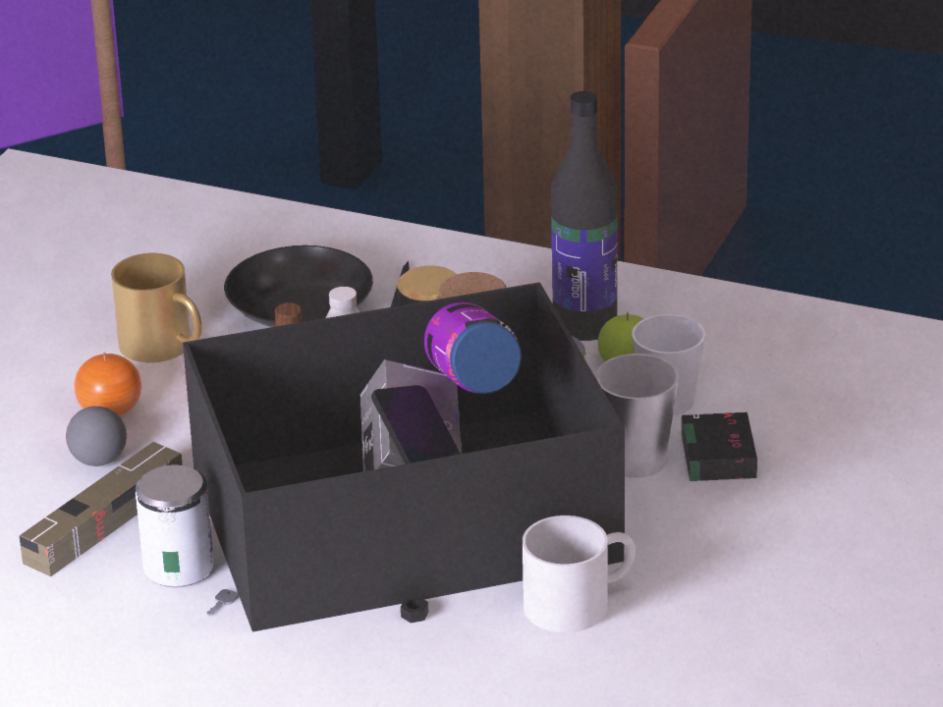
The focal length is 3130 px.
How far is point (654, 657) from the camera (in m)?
3.15
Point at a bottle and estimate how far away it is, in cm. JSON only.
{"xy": [584, 228], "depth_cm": 356.6}
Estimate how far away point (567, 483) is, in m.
3.21
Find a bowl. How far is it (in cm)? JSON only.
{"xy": [295, 281], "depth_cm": 376.4}
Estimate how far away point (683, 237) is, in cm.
525.8
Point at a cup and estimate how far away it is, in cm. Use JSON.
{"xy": [641, 407], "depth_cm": 334.8}
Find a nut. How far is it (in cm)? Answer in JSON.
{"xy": [414, 609], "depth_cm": 320.1}
